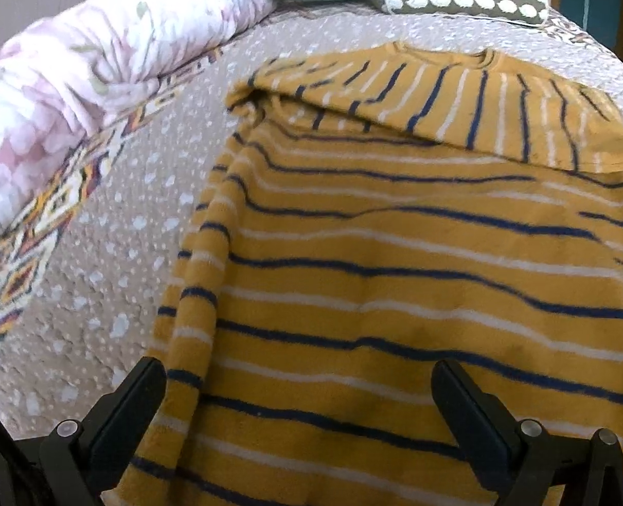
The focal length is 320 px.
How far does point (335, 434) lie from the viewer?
113 millimetres

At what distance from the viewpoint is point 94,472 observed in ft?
0.163

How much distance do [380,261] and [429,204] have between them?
4.7 cm

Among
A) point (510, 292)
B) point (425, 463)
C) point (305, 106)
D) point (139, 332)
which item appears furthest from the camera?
point (305, 106)

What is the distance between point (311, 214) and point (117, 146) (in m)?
0.349

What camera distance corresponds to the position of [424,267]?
0.153 metres

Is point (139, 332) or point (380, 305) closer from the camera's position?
point (380, 305)

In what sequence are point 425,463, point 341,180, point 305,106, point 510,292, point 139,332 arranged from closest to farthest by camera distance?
point 425,463
point 510,292
point 139,332
point 341,180
point 305,106

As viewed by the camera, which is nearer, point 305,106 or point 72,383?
point 72,383

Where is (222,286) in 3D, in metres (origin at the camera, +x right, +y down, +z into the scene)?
(-0.049, 0.018, 0.168)

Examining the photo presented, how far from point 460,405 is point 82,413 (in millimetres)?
201

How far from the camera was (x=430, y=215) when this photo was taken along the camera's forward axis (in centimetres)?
16.8

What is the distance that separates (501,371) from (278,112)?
0.829ft

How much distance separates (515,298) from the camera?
133mm

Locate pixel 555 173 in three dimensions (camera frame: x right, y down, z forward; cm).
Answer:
(17.7, -6.0, 17.4)

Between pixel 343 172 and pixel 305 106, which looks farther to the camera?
pixel 305 106

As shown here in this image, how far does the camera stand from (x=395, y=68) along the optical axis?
28.0cm

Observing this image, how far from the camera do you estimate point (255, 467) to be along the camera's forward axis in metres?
0.106

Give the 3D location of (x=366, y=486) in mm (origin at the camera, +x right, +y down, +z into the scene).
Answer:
(22, 90, 97)

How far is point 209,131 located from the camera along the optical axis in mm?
311

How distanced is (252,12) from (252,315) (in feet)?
2.609

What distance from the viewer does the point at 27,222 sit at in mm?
326

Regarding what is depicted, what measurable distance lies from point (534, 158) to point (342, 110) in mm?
147
